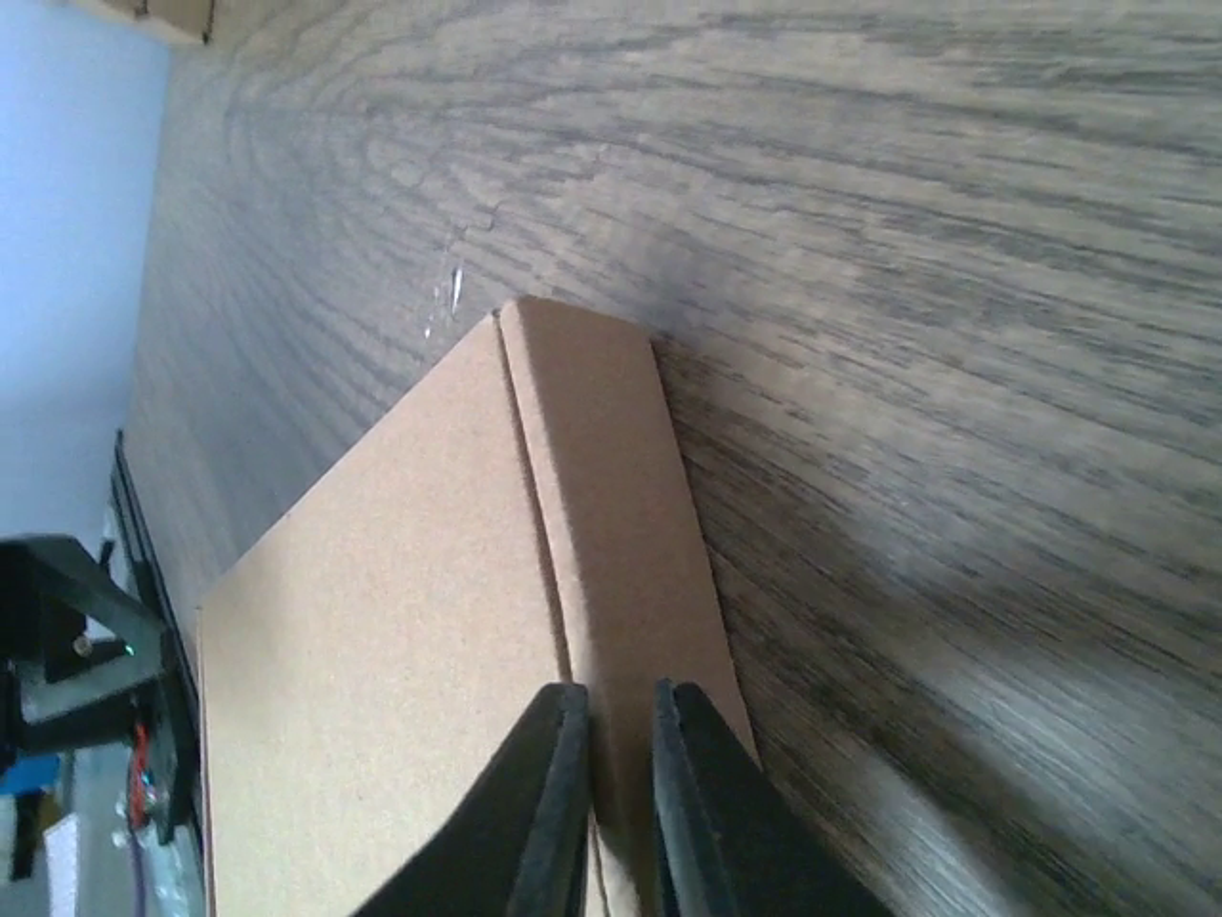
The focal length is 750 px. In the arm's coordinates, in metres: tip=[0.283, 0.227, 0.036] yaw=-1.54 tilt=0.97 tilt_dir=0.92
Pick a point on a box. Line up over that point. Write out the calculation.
Box: pixel (503, 545)
Spot straight below the gripper: (619, 727)
Offset right in the image ≈ -0.018 m
Offset up in the image ≈ 0.024 m
Image right, in the arm's axes = (cos(yaw), sin(yaw)) = (cos(-1.54), sin(-1.54)) = (0.031, -1.000)
Image up, in the arm's axes = (-sin(yaw), cos(yaw)) = (1.000, 0.031)
Move = offset right × image right + offset up × image up = -0.018 × (0.031, -1.000) + 0.024 × (1.000, 0.031) = (0.023, 0.019) m
New position = tip + move = (0.283, 0.227) + (0.023, 0.019) = (0.306, 0.246) m
Distance to move = √(0.023² + 0.019²) = 0.030 m
Already lined up (within 0.02 m)? 0.030 ≥ 0.02, so no
